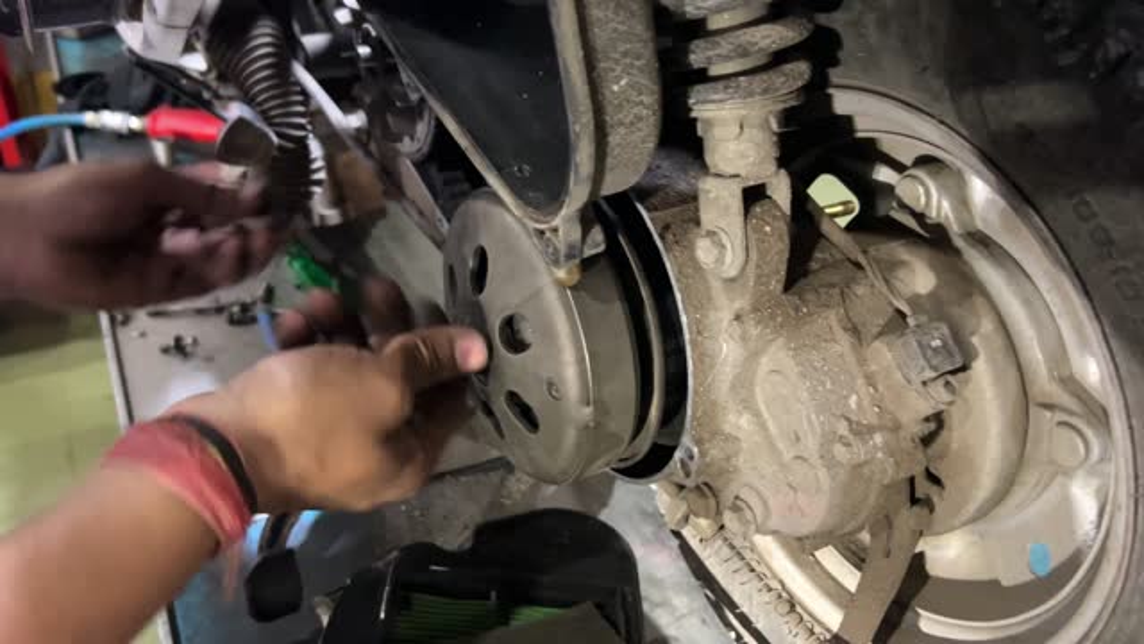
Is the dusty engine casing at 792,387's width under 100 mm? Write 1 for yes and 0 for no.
0

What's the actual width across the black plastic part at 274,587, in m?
0.032 m

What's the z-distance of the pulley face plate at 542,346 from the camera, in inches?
27.5 in

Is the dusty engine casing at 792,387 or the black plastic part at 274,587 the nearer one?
the dusty engine casing

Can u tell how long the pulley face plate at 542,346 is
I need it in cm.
13.0 cm

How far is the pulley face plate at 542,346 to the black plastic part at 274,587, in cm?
30.1 cm

